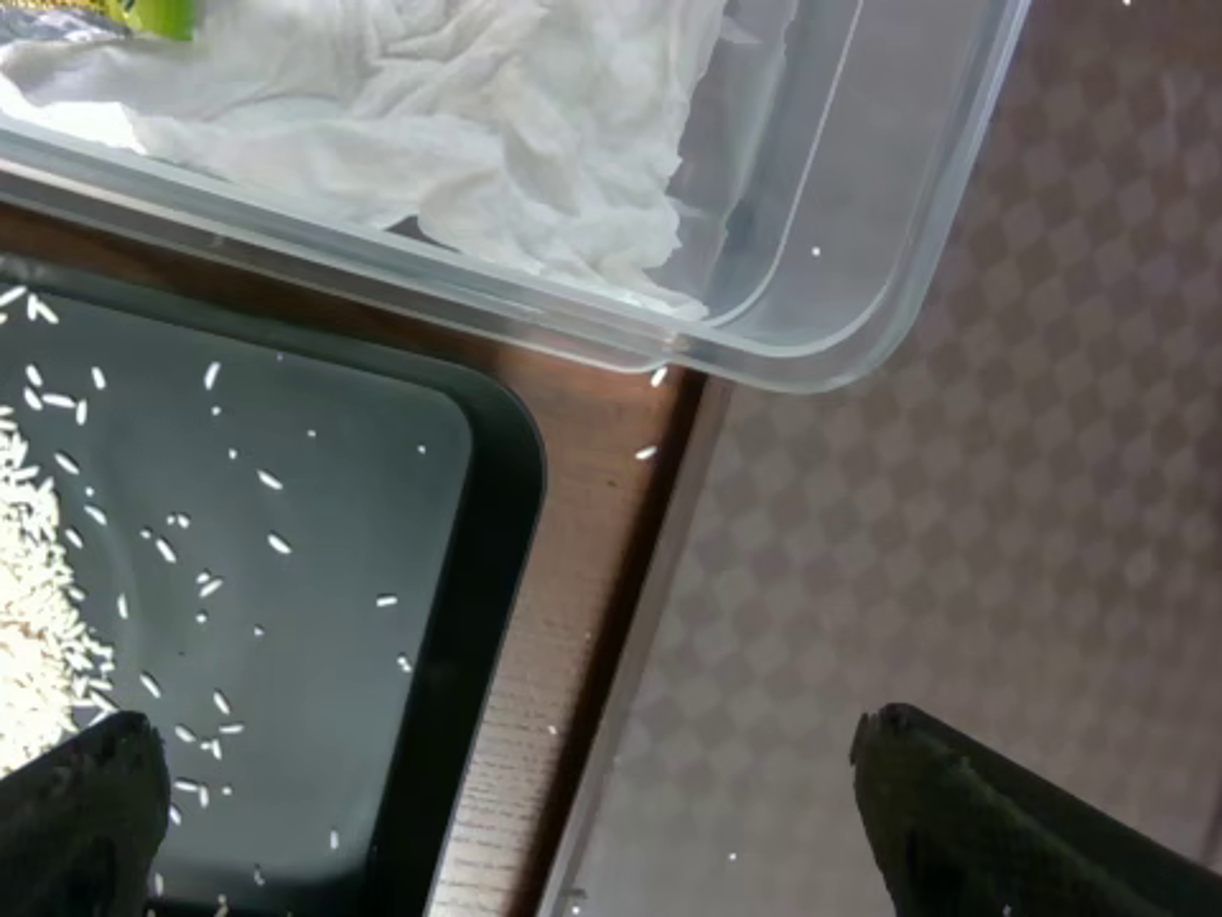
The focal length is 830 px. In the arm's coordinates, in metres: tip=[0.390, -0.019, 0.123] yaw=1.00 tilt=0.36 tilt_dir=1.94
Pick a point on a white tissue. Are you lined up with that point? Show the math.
White tissue: at (479, 115)
Going straight down, the gripper lands at: (396, 507)
Offset right in the image ≈ 0.019 m
Offset up in the image ≈ 0.096 m
Image right, in the arm's axes = (cos(yaw), sin(yaw)) = (cos(1.00), sin(1.00)) = (0.540, 0.841)
Image up, in the arm's axes = (-sin(yaw), cos(yaw)) = (-0.841, 0.540)
Move = offset right · image right + offset up · image up = 0.019 · (0.540, 0.841) + 0.096 · (-0.841, 0.540) = (-0.070, 0.068) m
Goal = tip + move = (0.390, -0.019) + (-0.070, 0.068) = (0.320, 0.049) m
Length of the move = √((-0.070)² + 0.068²) = 0.098 m
Lined up (within 0.02 m)? 0.098 ≥ 0.02, so no
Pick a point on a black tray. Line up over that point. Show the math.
Black tray: at (393, 441)
Going straight down, the gripper lands at: (396, 507)
Offset right in the image ≈ -0.001 m
Offset up in the image ≈ 0.017 m
Image right, in the arm's axes = (cos(yaw), sin(yaw)) = (cos(1.00), sin(1.00)) = (0.540, 0.841)
Image up, in the arm's axes = (-sin(yaw), cos(yaw)) = (-0.841, 0.540)
Move = offset right · image right + offset up · image up = -0.001 · (0.540, 0.841) + 0.017 · (-0.841, 0.540) = (-0.015, 0.008) m
Goal = tip + move = (0.390, -0.019) + (-0.015, 0.008) = (0.375, -0.011) m
Length of the move = √((-0.015)² + 0.008²) = 0.017 m
Lined up to begin with (within 0.02 m)? 0.017 < 0.02, so yes
